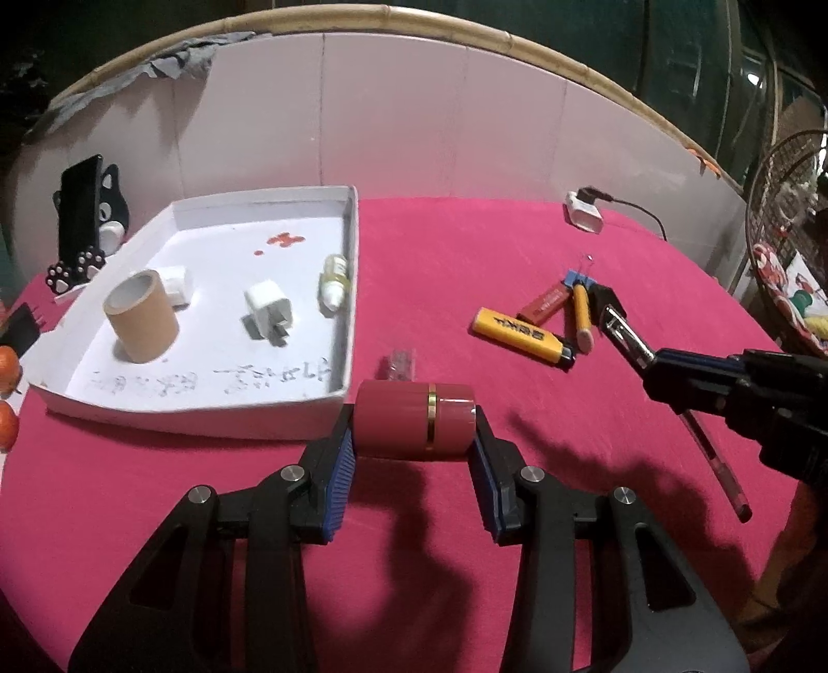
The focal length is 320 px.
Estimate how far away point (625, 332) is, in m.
0.122
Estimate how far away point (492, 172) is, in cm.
45.0
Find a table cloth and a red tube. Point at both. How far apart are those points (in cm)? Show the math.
Table cloth: pixel (466, 249), depth ~ 32.9 cm
Red tube: pixel (414, 427), depth ~ 10.1 cm
Difference across the image ~ 13.8 cm
Depth difference = 32.9 - 10.1 = 22.8 cm
Total distance = sqrt(difference across the image**2 + depth difference**2) = sqrt(13.8**2 + 22.8**2) = 26.7 cm
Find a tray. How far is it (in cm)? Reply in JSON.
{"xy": [207, 414], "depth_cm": 12.3}
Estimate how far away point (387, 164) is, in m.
0.397
